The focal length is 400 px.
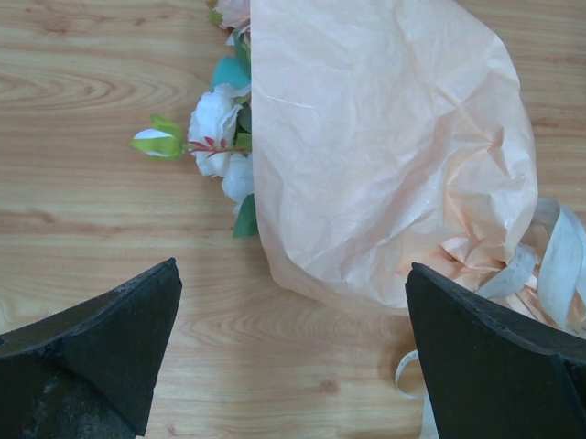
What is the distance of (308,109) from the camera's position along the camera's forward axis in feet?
0.858

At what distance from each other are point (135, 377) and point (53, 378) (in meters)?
0.039

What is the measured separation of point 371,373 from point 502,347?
0.928ft

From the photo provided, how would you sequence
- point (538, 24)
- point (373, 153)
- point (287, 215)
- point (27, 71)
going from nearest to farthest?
1. point (287, 215)
2. point (373, 153)
3. point (27, 71)
4. point (538, 24)

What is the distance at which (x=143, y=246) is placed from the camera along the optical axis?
1.075 ft

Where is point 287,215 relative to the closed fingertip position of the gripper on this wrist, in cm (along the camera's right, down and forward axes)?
(-0.3, -2.1, 9.7)

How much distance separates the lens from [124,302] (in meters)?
0.101

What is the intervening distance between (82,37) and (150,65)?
6.2cm

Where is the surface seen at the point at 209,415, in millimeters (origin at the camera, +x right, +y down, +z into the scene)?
(-67, 158, 316)

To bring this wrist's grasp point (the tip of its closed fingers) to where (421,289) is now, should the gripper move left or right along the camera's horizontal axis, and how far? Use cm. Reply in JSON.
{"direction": "right", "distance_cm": 4.3}

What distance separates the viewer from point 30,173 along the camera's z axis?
32.2cm

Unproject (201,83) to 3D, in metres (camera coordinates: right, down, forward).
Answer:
(-0.082, -0.122, 0.357)

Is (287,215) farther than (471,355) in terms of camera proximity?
Yes

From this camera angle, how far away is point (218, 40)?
14.38 inches

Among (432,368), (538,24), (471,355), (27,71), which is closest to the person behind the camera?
(471,355)

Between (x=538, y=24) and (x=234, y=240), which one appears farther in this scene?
(x=538, y=24)

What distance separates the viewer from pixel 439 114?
0.271m

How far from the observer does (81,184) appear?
32.7 centimetres

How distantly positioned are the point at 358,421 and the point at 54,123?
359mm

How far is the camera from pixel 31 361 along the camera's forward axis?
6.5cm

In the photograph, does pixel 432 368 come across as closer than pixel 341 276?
Yes

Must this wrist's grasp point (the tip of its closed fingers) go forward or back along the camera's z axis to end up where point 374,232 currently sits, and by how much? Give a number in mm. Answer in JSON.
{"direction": "forward", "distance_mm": 112}

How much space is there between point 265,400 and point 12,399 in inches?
11.48

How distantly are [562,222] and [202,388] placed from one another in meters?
0.307

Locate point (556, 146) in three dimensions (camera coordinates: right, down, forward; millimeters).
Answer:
(275, -76, 408)

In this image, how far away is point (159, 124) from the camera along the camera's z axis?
1.029 feet

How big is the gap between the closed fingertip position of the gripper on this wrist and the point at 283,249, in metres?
0.097
